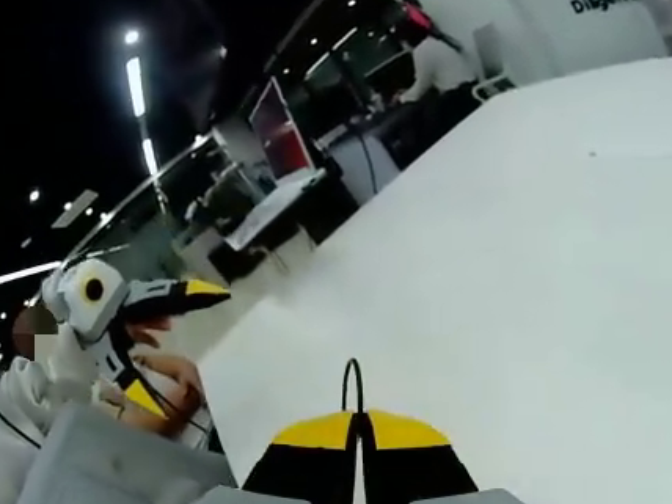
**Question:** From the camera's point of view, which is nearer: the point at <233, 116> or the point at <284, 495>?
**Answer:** point at <284, 495>

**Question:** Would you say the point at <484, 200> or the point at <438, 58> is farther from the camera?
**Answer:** point at <438, 58>

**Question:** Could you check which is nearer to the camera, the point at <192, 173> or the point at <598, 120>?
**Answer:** point at <598, 120>

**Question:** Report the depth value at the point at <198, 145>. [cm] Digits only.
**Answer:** 436

